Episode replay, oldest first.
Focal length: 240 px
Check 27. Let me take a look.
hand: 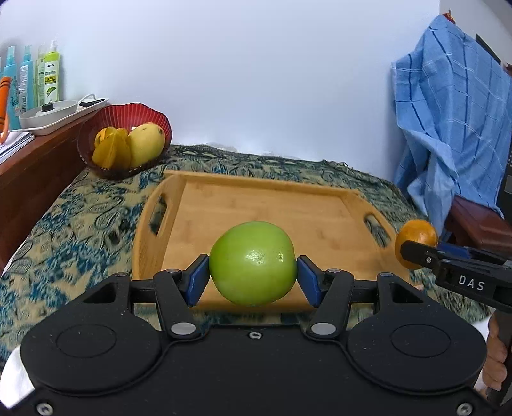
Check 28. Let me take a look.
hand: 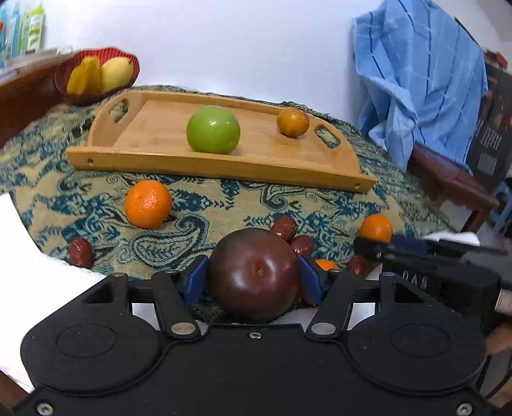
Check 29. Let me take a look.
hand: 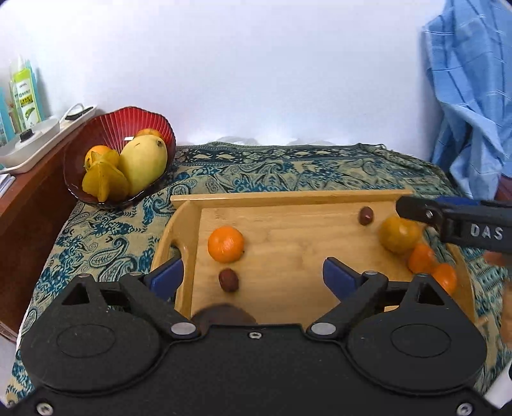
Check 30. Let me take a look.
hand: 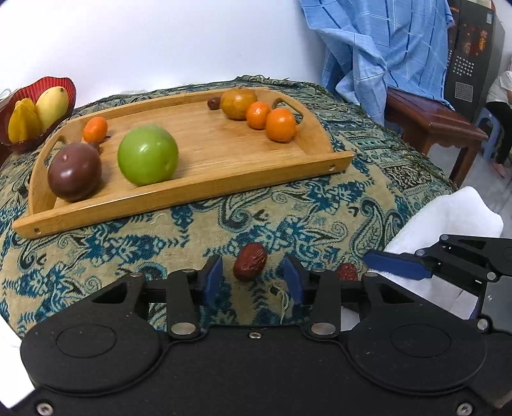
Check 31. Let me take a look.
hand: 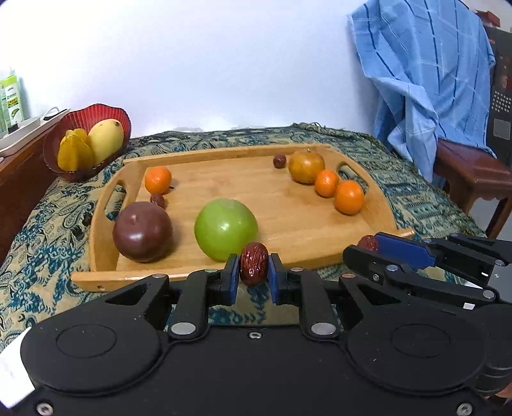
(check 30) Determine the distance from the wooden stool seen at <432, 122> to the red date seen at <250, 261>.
In the real scene, the wooden stool seen at <432, 122> and the red date seen at <250, 261> are separated by 598 millimeters, point to point.
